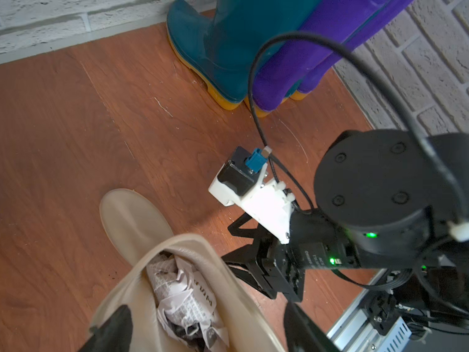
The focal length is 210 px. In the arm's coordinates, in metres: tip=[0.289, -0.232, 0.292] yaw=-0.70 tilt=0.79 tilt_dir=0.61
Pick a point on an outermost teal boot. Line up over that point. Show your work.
Outermost teal boot: at (217, 44)
Spot straight below the gripper: (169, 272)
Error right in the image: about 0.060 m
Error up in the image: about 0.366 m
Image right, in the arm's axes = (cos(yaw), sin(yaw)) = (cos(-0.70), sin(-0.70)) = (0.765, -0.644)
Image up, in the arm's axes = (-sin(yaw), cos(yaw)) = (0.644, 0.765)
Move = error right * image right + error up * image up = 0.060 * (0.765, -0.644) + 0.366 * (0.644, 0.765) = (0.282, 0.241) m
New position = tip + move = (0.289, -0.232) + (0.282, 0.241) = (0.571, 0.009) m
Length of the move = sqrt(0.282^2 + 0.241^2) = 0.371 m
Already lined up (within 0.02 m)? 0.371 >= 0.02, so no
